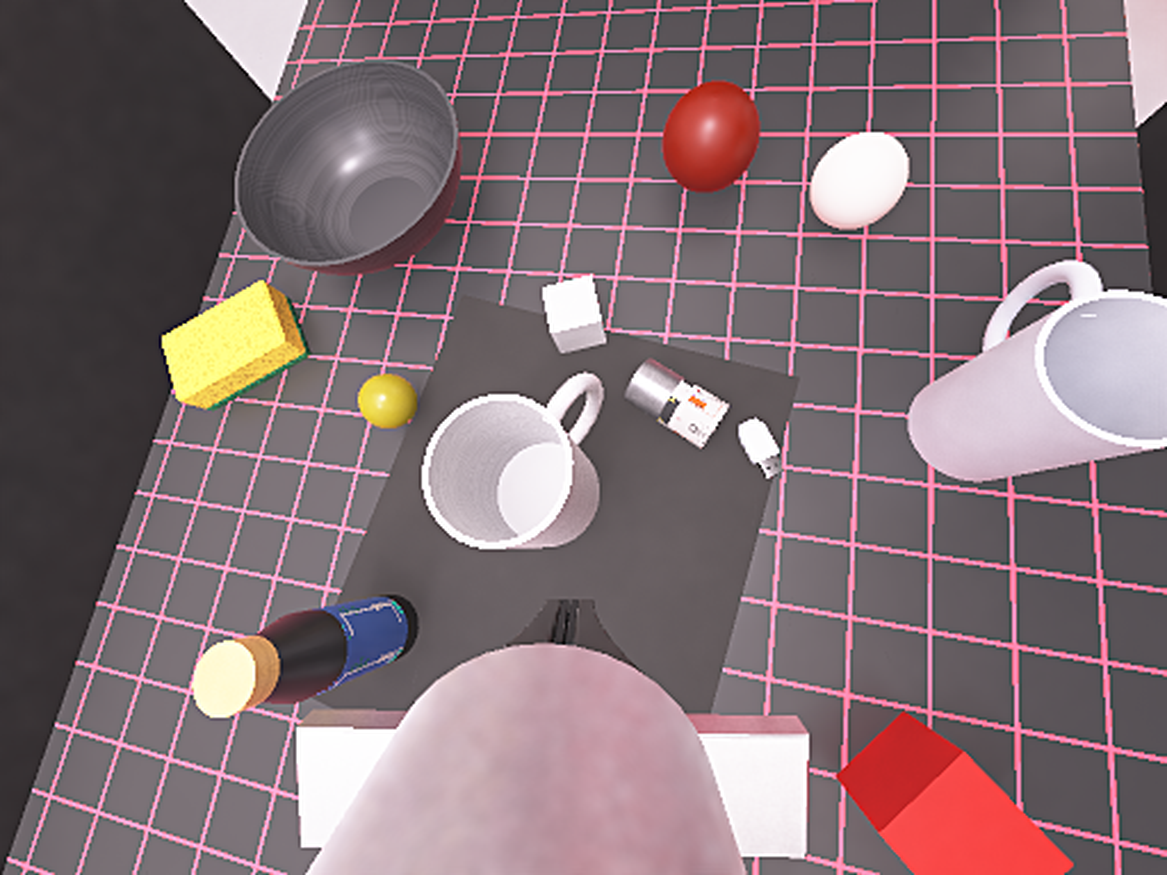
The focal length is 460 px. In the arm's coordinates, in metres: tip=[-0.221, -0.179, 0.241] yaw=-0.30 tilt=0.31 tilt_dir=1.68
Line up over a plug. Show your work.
Plug: pixel (760, 447)
Where the gripper would land: (615, 581)
Gap right in the picture: about 0.096 m
Gap up in the picture: about 0.086 m
Picture right, in the arm's axes = (cos(yaw), sin(yaw)) = (cos(-0.30), sin(-0.30)) = (0.955, -0.296)
Picture up, in the arm's axes = (-sin(yaw), cos(yaw)) = (0.296, 0.955)
Move = gap right * picture right + gap up * picture up = 0.096 * (0.955, -0.296) + 0.086 * (0.296, 0.955) = (0.117, 0.054) m
New position = tip + move = (-0.221, -0.179) + (0.117, 0.054) = (-0.104, -0.125) m
Distance to move = sqrt(0.117^2 + 0.054^2) = 0.129 m
Lined up before moving (within 0.02 m)? 0.129 >= 0.02, so no
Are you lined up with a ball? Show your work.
Ball: pixel (388, 402)
Where the gripper would land: (615, 581)
Gap right in the picture: about -0.153 m
Gap up in the picture: about 0.118 m
Picture right, in the arm's axes = (cos(yaw), sin(yaw)) = (cos(-0.30), sin(-0.30)) = (0.955, -0.296)
Picture up, in the arm's axes = (-sin(yaw), cos(yaw)) = (0.296, 0.955)
Move = gap right * picture right + gap up * picture up = -0.153 * (0.955, -0.296) + 0.118 * (0.296, 0.955) = (-0.111, 0.158) m
New position = tip + move = (-0.221, -0.179) + (-0.111, 0.158) = (-0.332, -0.021) m
Distance to move = sqrt((-0.111)^2 + 0.158^2) = 0.193 m
Lined up (within 0.02 m)? 0.193 >= 0.02, so no
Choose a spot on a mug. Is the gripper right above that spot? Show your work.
Mug: pixel (513, 470)
Where the gripper would land: (615, 581)
Gap right in the picture: about -0.071 m
Gap up in the picture: about 0.074 m
Picture right, in the arm's axes = (cos(yaw), sin(yaw)) = (cos(-0.30), sin(-0.30)) = (0.955, -0.296)
Picture up, in the arm's axes = (-sin(yaw), cos(yaw)) = (0.296, 0.955)
Move = gap right * picture right + gap up * picture up = -0.071 * (0.955, -0.296) + 0.074 * (0.296, 0.955) = (-0.046, 0.092) m
New position = tip + move = (-0.221, -0.179) + (-0.046, 0.092) = (-0.267, -0.087) m
Distance to move = sqrt((-0.046)^2 + 0.092^2) = 0.103 m
Lined up (within 0.02 m)? 0.103 >= 0.02, so no
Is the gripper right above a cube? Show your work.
Cube: pixel (573, 315)
Where the gripper would land: (615, 581)
Gap right in the picture: about -0.024 m
Gap up in the picture: about 0.174 m
Picture right, in the arm's axes = (cos(yaw), sin(yaw)) = (cos(-0.30), sin(-0.30)) = (0.955, -0.296)
Picture up, in the arm's axes = (-sin(yaw), cos(yaw)) = (0.296, 0.955)
Move = gap right * picture right + gap up * picture up = -0.024 * (0.955, -0.296) + 0.174 * (0.296, 0.955) = (0.029, 0.173) m
New position = tip + move = (-0.221, -0.179) + (0.029, 0.173) = (-0.192, -0.006) m
Distance to move = sqrt(0.029^2 + 0.173^2) = 0.175 m
Lined up (within 0.02 m)? 0.175 >= 0.02, so no
